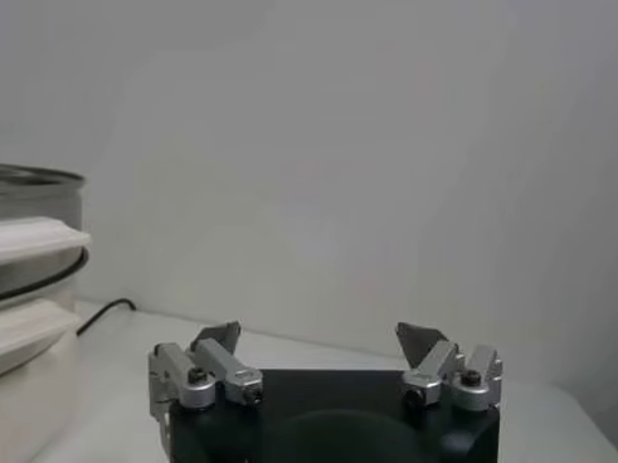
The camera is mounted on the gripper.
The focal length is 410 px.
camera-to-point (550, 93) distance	489 mm
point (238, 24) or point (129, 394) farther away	point (238, 24)
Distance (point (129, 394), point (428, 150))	448 mm
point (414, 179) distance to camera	534 mm
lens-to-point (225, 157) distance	579 mm
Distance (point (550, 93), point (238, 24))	402 mm
